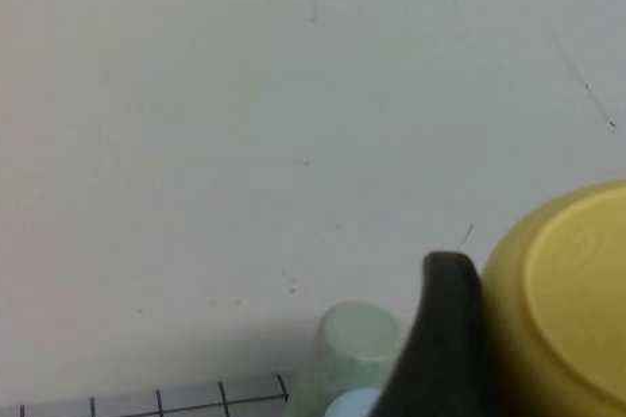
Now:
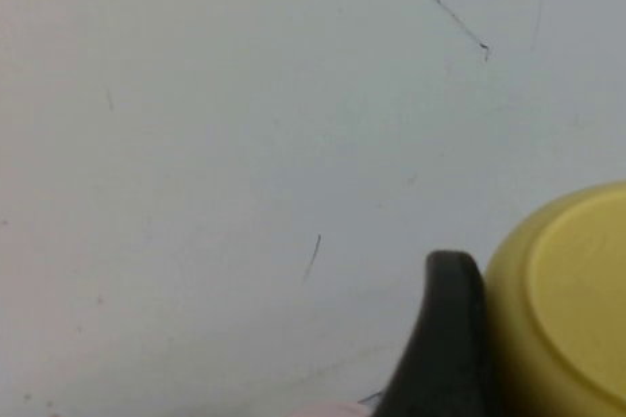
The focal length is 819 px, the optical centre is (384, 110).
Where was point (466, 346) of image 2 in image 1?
on the gripper
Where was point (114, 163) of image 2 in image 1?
[356, 144]
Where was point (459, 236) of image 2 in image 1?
hidden
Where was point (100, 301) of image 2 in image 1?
[326, 226]
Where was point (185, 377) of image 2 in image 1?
[360, 291]
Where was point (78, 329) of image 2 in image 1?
[310, 241]
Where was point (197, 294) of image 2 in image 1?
[380, 238]
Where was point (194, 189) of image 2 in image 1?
[395, 170]
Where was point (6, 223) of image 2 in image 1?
[292, 165]
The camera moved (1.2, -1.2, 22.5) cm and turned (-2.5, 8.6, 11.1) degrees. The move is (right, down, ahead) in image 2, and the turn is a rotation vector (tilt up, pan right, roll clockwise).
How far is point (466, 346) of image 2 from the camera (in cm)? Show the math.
Same point in image 1: it moves with the camera, so can't triangulate
Depth ≈ 9.4 cm
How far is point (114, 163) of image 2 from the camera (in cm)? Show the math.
Same point in image 1: (356, 144)
Lens distortion: small
Without the rotation = (356, 144) rotated by (2.5, -8.6, -11.1) degrees = (236, 125)
Shift in x = 236 - 114 = 122 px
Pixels from centre = 236 - 384 = -148 px
Depth = (focal length · move right - pixels from centre · move ahead) / shift = (819 · 1.2 - (-148) · 22.5) / 122 = (982.8 - (-3330)) / 122 = 4312.8 / 122 = 35.4 cm
